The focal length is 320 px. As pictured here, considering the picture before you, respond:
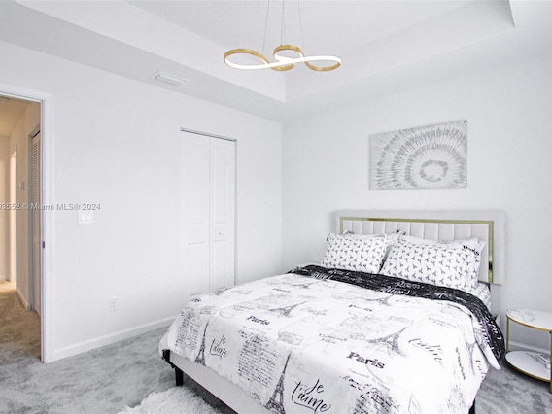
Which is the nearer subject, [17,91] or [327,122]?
[17,91]

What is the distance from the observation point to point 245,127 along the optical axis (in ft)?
13.5

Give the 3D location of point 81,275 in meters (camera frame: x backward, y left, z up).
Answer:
(-2.78, 1.66, -0.58)

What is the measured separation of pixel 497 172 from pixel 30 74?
12.7ft

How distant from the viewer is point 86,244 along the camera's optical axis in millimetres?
2820

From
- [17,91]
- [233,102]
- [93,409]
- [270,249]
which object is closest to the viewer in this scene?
[93,409]

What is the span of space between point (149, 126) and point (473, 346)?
319 centimetres

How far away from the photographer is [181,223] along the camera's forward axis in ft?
11.5

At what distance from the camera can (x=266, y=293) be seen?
2.34m

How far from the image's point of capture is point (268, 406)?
4.79ft

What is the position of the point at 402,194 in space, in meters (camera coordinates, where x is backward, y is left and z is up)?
(-3.28, -1.32, 0.13)

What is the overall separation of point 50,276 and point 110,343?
80 centimetres

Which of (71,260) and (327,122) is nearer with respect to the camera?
(71,260)

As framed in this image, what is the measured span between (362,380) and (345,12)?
8.46 feet

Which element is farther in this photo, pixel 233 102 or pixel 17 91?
pixel 233 102

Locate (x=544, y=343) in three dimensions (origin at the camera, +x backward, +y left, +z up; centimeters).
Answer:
(-245, -212, -108)

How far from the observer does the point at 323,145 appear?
4.01 m

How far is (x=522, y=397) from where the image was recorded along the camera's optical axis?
6.43ft

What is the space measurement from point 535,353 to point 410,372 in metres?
1.91

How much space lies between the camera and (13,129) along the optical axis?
483 cm

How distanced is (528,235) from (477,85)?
1364 mm

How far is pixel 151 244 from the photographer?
323 cm

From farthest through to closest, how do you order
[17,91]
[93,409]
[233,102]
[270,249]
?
[270,249] → [233,102] → [17,91] → [93,409]
